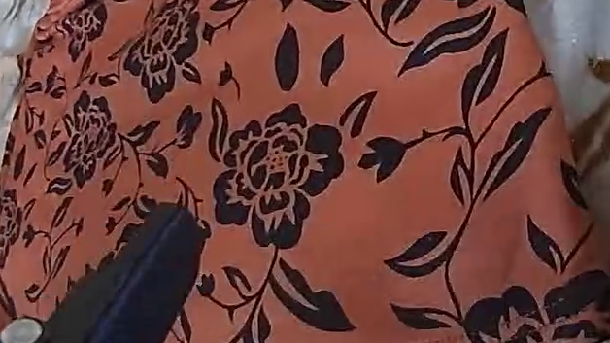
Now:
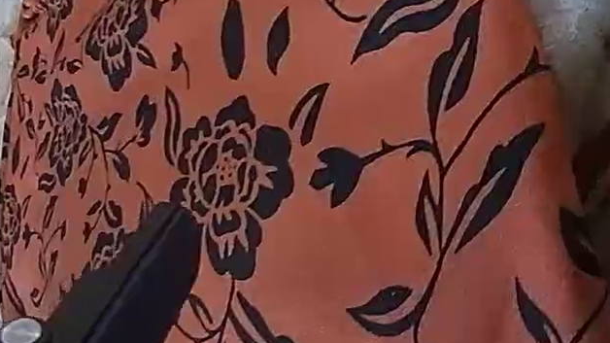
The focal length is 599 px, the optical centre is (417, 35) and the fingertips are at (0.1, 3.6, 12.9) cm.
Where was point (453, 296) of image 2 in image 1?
[479, 235]
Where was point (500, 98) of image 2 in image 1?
[519, 93]
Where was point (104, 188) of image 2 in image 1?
[135, 185]
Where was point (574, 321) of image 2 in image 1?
[572, 239]
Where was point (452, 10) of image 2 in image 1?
[483, 37]
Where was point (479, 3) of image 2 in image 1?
[504, 31]
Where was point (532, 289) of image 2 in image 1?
[540, 220]
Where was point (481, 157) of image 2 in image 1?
[504, 133]
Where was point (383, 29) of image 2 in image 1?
[427, 51]
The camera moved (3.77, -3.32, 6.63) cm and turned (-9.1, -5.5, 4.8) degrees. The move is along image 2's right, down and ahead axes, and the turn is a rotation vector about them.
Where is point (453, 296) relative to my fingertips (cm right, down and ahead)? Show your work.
Same point in image 1: (479, 235)
Lens distortion: large, but it has little effect on this depth
Without the rotation = (479, 235) rotated by (9.1, 5.5, -4.8) degrees = (547, 128)
Parallax in y = 128 - 296 = -168 px
Pixels from centre = 128 - 35 = 93 px
Depth = (focal length · move down - pixels from centre · move ahead) / parallax = (599 · (-3.32) - 93 · 6.63) / (-168) = (-1988.68 - 616.59) / (-168) = -2605.27 / (-168) = 15.5 cm
Right of the camera ≈ 1.0 cm
Down from the camera ≈ 7.2 cm
From the fingertips = (right, down, depth) - fingertips = (1.0, 7.2, 15.5) - (0.1, 3.6, 12.9) = (0.9, 3.6, 2.6) cm
If I closed now, would that point be between the fingertips? no
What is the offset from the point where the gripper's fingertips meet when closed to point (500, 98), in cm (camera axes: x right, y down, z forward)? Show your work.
Same point in image 1: (519, 93)
Lens distortion: small
Without the rotation = (519, 93) rotated by (9.1, 5.5, -4.8) degrees = (580, -13)
Parallax in y = -13 - 98 = -111 px
Pixels from centre = -13 - 35 = -48 px
Depth = (focal length · move down - pixels from centre · move ahead) / parallax = (599 · (-3.32) - (-48) · 6.63) / (-111) = (-1988.68 - (-318.24)) / (-111) = -1670.44 / (-111) = 15.0 cm
Right of the camera = (x - centre x) · depth / focal length = (500 - 417) · 15.0 / 599 = 2.1 cm
Down from the camera = (y - centre y) · depth / focal length = (98 - 35) · 15.0 / 599 = 1.6 cm
From the fingertips = (right, down, depth) - fingertips = (2.1, 1.6, 15.0) - (0.1, 3.6, 12.9) = (2.0, -2.0, 2.1) cm
If I closed now, would that point be between the fingertips? no
